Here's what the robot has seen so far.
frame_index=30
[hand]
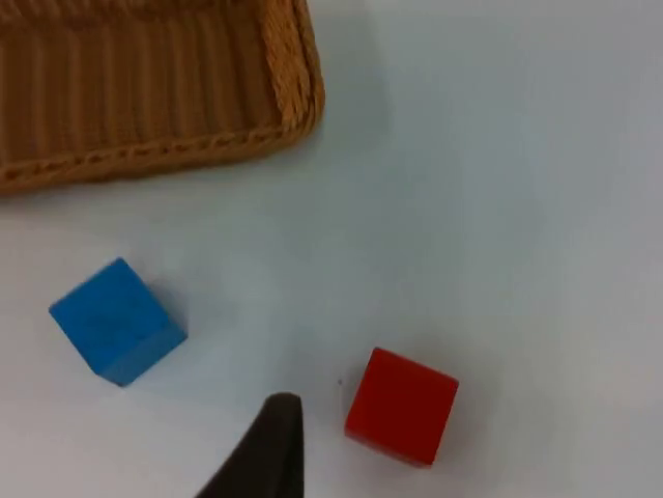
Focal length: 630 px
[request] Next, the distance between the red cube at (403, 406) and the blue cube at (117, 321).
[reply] 16.1 cm
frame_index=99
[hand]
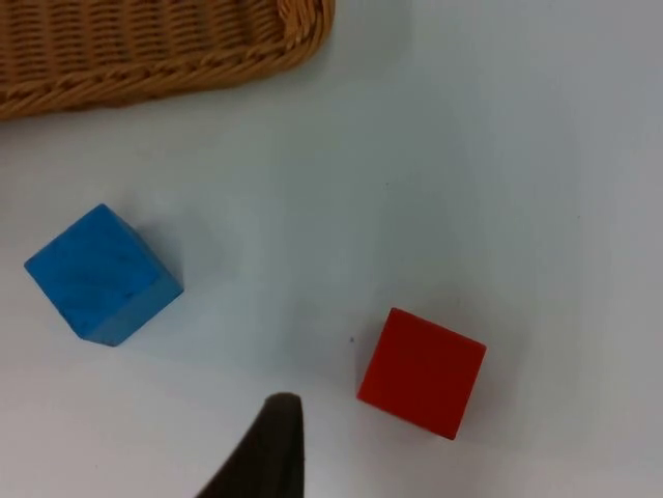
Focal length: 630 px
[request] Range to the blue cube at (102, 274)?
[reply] 31.0 cm
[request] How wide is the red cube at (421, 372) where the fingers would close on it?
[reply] 4.7 cm
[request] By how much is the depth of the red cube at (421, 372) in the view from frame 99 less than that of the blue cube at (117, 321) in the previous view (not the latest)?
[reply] 5.8 cm
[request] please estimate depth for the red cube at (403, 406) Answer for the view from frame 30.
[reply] 32.3 cm
